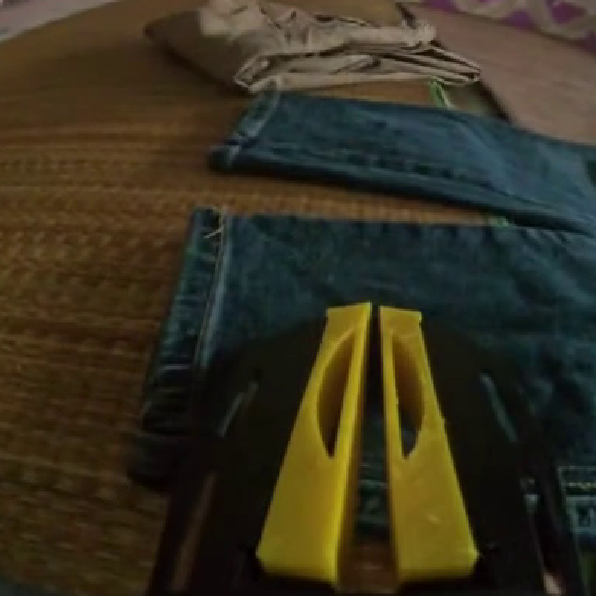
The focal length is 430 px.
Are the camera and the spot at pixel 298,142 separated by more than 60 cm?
No.
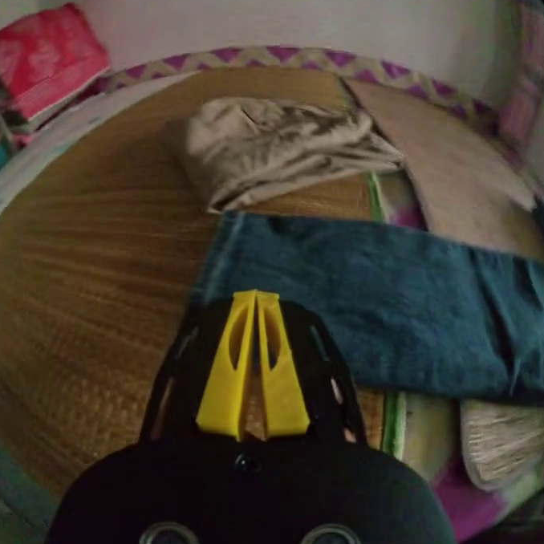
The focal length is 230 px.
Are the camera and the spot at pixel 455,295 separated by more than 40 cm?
No.
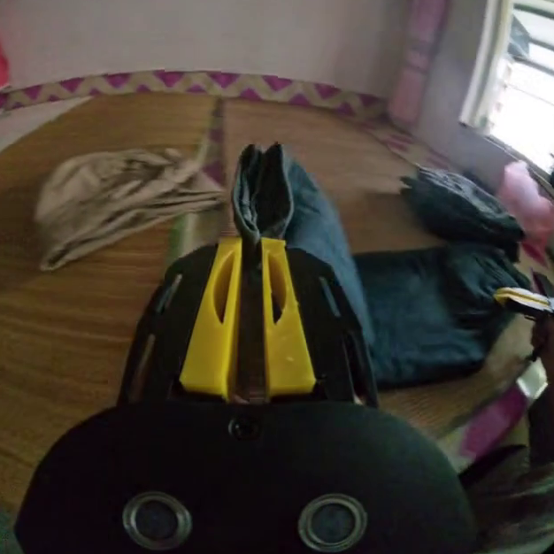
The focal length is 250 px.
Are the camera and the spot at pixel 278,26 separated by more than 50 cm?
Yes.
